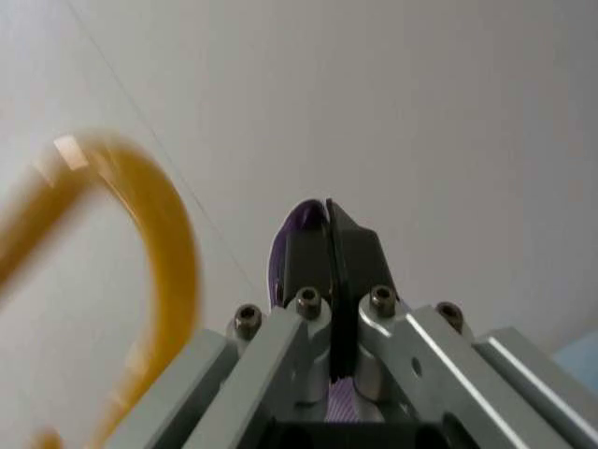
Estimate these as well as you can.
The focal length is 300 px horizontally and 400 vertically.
Estimate how far from the lens the point at (321, 314) is. Round it.

About 9cm.

